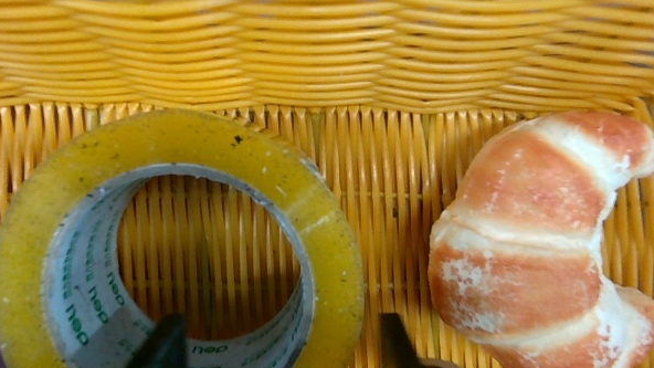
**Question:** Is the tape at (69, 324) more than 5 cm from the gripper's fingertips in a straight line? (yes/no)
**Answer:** Yes

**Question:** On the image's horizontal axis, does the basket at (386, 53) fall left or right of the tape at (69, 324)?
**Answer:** Right

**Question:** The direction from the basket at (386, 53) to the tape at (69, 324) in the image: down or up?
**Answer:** Down

